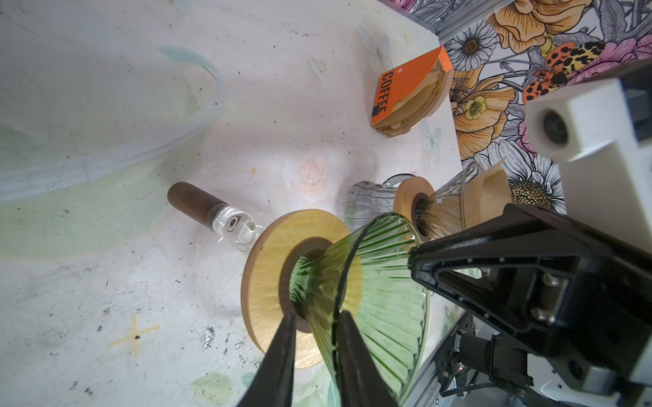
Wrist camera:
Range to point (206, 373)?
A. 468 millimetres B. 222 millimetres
B

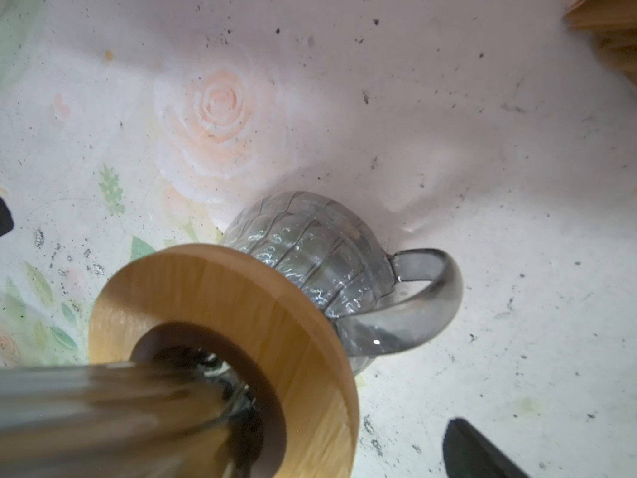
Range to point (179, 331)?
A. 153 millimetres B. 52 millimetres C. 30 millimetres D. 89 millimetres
D

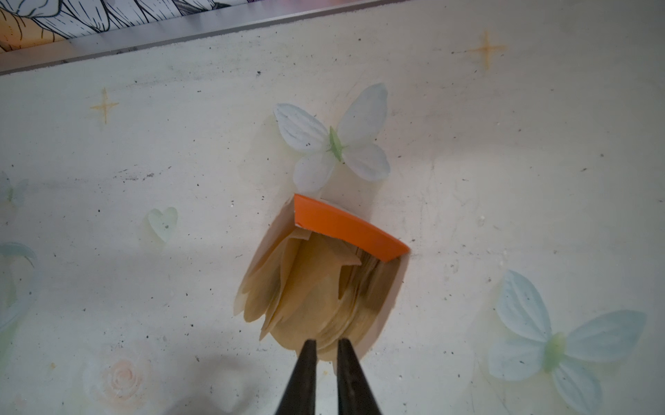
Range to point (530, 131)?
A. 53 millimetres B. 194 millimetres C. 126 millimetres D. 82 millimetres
B

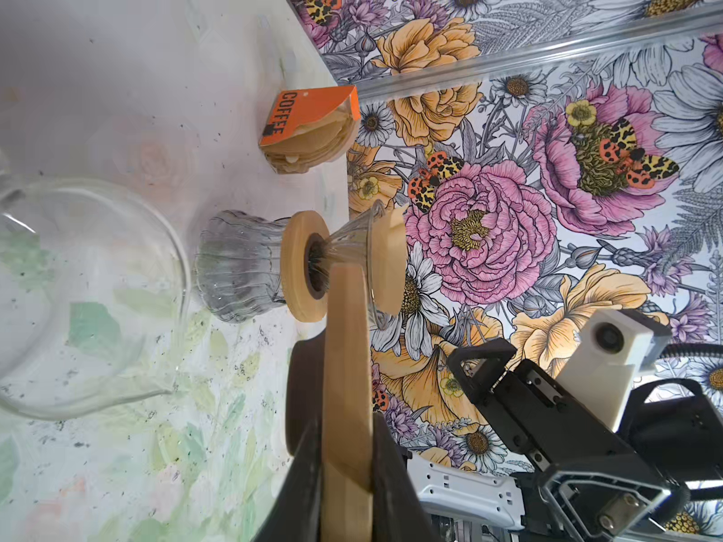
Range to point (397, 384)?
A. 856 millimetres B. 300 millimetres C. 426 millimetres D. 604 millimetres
A

